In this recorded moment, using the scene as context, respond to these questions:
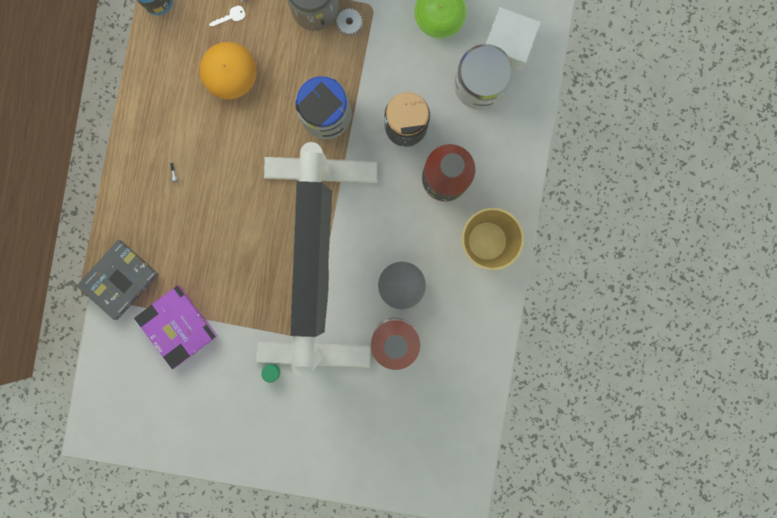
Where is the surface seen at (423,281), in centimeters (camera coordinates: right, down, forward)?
(4.8, 3.1, 171.1)

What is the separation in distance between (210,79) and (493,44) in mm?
390

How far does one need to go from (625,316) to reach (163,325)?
1.249m

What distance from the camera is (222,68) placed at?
1690 mm

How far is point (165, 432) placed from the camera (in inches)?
69.06

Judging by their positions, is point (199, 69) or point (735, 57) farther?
point (735, 57)

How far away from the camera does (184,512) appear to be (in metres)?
2.662

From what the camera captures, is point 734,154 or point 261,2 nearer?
point 261,2

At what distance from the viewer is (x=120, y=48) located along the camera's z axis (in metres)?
2.680

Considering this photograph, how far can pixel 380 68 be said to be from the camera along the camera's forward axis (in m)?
1.764

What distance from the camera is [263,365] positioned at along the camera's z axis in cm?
175.6

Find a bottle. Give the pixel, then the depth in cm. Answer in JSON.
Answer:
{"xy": [447, 172], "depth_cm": 156.0}

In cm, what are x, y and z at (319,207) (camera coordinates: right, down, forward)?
(-8.4, -6.2, 150.8)

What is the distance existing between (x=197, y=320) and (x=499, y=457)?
111.5cm

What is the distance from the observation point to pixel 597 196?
2674 millimetres

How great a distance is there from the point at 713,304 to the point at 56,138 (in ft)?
4.670

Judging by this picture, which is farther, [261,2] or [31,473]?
[31,473]

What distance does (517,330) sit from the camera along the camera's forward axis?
5.764 feet
